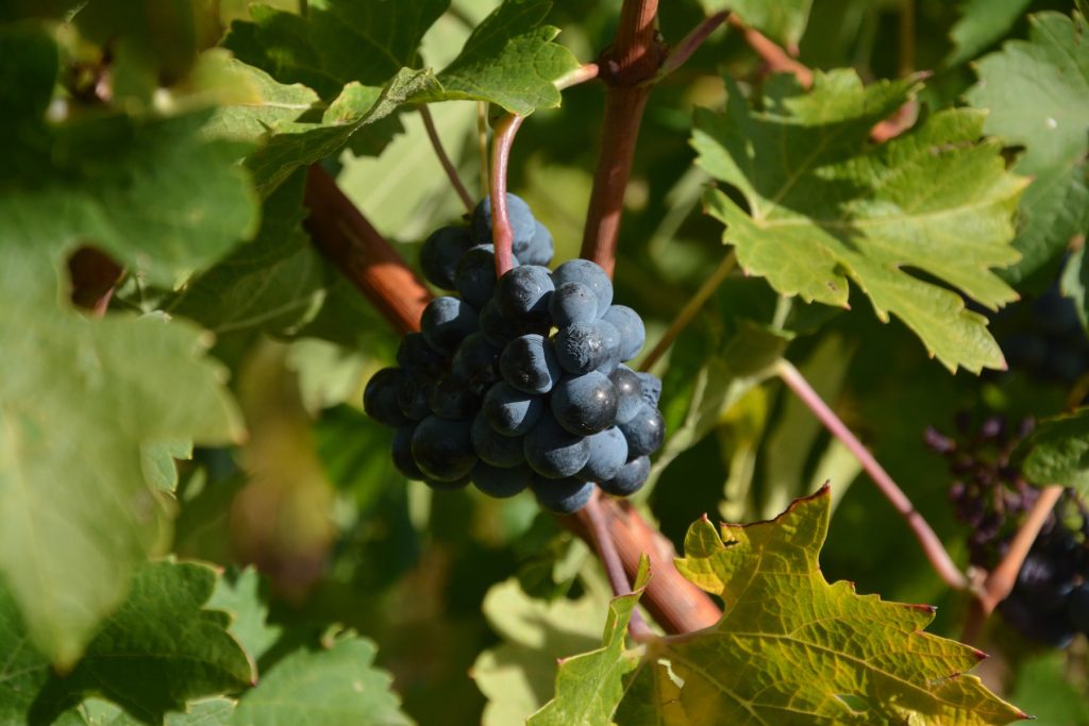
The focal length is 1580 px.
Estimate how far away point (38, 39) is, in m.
0.274
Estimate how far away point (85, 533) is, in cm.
26.2
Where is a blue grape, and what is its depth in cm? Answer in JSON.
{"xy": [585, 403], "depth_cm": 31.4}
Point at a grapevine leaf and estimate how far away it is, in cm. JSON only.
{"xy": [866, 205], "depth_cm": 39.3}
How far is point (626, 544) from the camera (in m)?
0.371
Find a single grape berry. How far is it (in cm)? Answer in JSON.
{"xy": [444, 449], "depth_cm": 32.8}
